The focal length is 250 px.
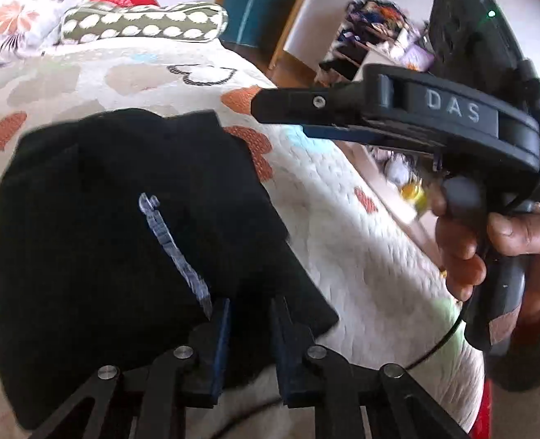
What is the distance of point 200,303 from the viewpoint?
0.114 m

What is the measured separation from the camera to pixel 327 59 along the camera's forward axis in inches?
72.82

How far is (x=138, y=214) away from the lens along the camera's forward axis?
0.118m

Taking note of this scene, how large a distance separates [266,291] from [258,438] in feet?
0.295

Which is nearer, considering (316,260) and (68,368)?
(68,368)

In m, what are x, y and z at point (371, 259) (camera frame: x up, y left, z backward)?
(-0.036, -0.098, -0.227)

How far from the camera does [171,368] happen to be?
6.0 centimetres

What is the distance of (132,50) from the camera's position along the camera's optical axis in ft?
1.218

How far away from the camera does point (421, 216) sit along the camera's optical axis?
1193 mm

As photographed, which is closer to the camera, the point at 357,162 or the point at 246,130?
the point at 246,130

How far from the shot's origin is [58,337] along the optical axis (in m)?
0.074

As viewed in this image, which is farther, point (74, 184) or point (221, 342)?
point (74, 184)

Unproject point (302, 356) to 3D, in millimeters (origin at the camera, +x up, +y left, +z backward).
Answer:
(-43, -11, -71)

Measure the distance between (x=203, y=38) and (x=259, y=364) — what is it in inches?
26.21

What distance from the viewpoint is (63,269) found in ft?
0.288

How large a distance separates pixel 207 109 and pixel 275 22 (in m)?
2.830

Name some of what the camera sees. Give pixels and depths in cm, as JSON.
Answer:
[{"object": "black soft fabric pants", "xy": [119, 232], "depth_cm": 11.0}]

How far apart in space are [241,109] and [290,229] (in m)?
0.174
